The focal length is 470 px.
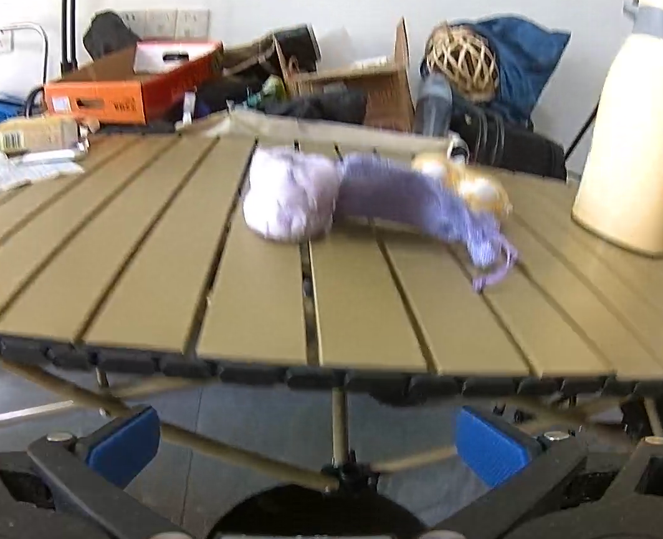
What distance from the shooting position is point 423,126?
848 mm

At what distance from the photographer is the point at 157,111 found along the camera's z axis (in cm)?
73.5

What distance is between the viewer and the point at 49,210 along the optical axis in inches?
14.28

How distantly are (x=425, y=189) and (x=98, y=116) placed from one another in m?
0.64

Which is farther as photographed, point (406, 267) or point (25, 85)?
point (25, 85)

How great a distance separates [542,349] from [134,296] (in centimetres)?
24.2

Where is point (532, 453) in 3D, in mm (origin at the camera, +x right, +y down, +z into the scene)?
(46, 41, 92)

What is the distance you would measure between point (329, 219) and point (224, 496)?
0.54 meters

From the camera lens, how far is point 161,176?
0.48 m

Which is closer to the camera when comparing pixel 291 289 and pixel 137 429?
pixel 137 429

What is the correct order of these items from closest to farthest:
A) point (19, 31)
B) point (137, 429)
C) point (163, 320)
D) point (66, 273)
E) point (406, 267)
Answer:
point (137, 429)
point (163, 320)
point (66, 273)
point (406, 267)
point (19, 31)

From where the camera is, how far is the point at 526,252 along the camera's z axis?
1.322ft

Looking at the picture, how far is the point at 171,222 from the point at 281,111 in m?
0.44

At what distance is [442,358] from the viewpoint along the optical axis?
0.23m

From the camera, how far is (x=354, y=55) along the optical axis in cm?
106.9

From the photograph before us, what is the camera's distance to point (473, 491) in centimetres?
73.8

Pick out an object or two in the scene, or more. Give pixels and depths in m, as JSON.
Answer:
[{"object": "crumpled lilac wad", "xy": [290, 202], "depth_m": 0.325}, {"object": "purple wrapper", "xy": [427, 205], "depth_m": 0.356}, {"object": "cream thermos jug", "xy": [645, 128], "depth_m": 0.421}, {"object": "slatted olive folding table", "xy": [125, 277], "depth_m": 0.272}]

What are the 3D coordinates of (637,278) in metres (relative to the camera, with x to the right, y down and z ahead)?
(0.304, 0.005, 0.390)
